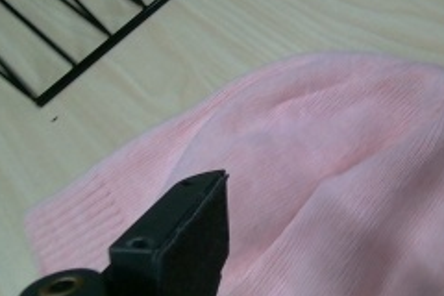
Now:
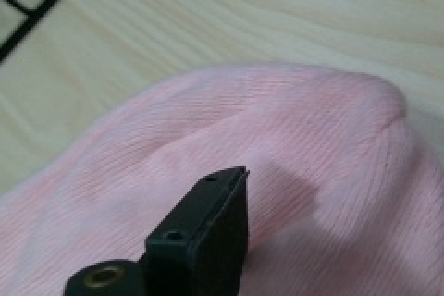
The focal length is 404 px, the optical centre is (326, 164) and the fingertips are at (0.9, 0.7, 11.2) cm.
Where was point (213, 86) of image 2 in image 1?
[329, 63]
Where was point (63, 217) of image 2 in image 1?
[215, 139]
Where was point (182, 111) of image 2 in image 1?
[306, 77]
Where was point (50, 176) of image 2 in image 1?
[187, 119]
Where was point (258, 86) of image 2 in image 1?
[361, 65]
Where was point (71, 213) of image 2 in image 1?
[220, 138]
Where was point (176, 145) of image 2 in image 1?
[298, 100]
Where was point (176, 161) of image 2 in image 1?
[297, 111]
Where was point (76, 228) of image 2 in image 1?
[226, 147]
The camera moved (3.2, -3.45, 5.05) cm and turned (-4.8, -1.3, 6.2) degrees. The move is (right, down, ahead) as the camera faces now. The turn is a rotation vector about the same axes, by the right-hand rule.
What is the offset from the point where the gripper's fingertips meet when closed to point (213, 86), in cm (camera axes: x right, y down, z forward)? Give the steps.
Match in image 1: (329, 63)
Lens distortion: small
Corrected for the turn = (329, 63) rotated by (4.8, 1.3, -6.2) degrees = (325, 26)
Disparity in x = 325 − 213 = 112 px
Pixels from centre = 325 − 326 = -1 px
Depth = (focal length × move right − pixels from centre × move ahead) ÷ disparity = (404 × 3.2 − (-1) × 5.05) ÷ 112 = (1292.8 − (-5.05)) ÷ 112 = 1297.85 ÷ 112 = 11.6 cm
Right of the camera = (x − centre x) × depth ÷ focal length = (213 − 326) × 11.6 ÷ 404 = -3.2 cm
Down from the camera = (y − centre y) × depth ÷ focal length = (86 − 164) × 11.6 ÷ 404 = -2.2 cm
From the fingertips = (right, down, depth) − fingertips = (-3.2, -2.2, 11.6) − (0.9, 0.7, 11.2) = (-4.1, -2.9, 0.4) cm
Is that point where the fingertips would close? no
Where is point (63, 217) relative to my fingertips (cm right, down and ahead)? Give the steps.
Match in image 1: (215, 139)
Lens distortion: small
Corrected for the turn = (215, 139) rotated by (4.8, 1.3, -6.2) degrees = (220, 117)
Disparity in x = 220 − 63 = 157 px
Pixels from centre = 220 − 326 = -106 px
Depth = (focal length × move right − pixels from centre × move ahead) ÷ disparity = (404 × 3.2 − (-106) × 5.05) ÷ 157 = (1292.8 − (-535.3)) ÷ 157 = 1828.1 ÷ 157 = 11.6 cm
Right of the camera = (x − centre x) × depth ÷ focal length = (63 − 326) × 11.6 ÷ 404 = -7.6 cm
Down from the camera = (y − centre y) × depth ÷ focal length = (217 − 164) × 11.6 ÷ 404 = 1.5 cm
From the fingertips = (right, down, depth) − fingertips = (-7.6, 1.5, 11.6) − (0.9, 0.7, 11.2) = (-8.5, 0.8, 0.4) cm
Is that point where the fingertips would close? no
